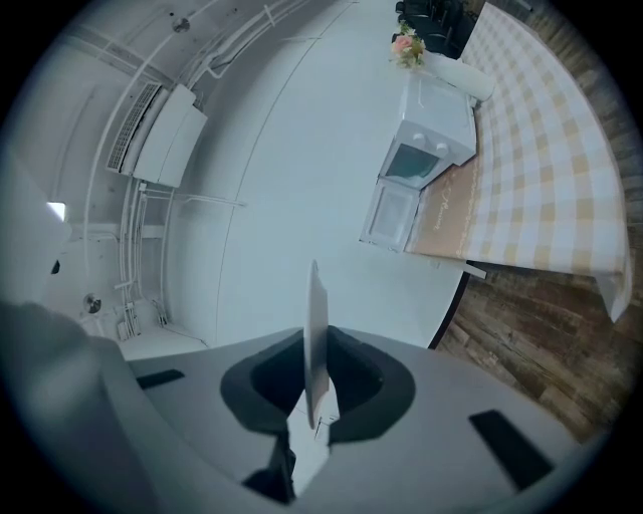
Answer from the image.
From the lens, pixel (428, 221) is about 55.8 cm away.
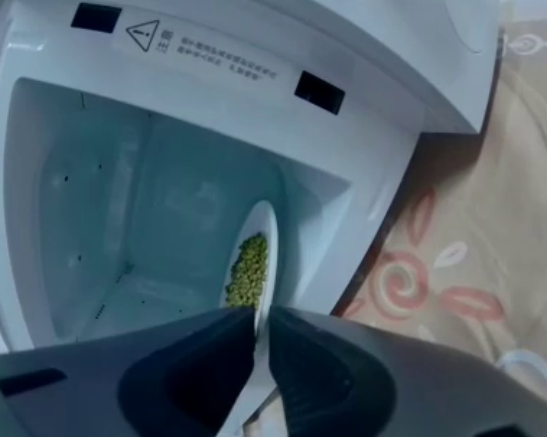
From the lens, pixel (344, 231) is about 11.2 cm away.
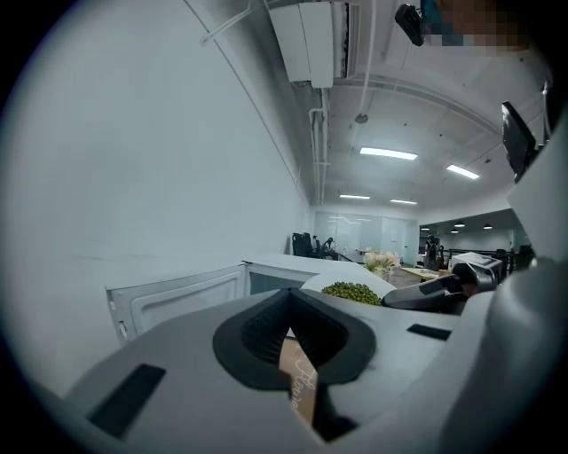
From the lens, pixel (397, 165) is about 313.7 cm away.
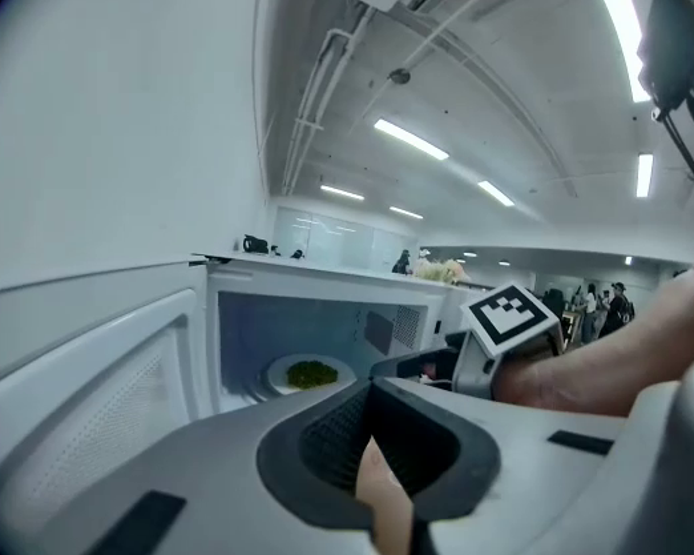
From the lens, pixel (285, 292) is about 20.8 cm away.
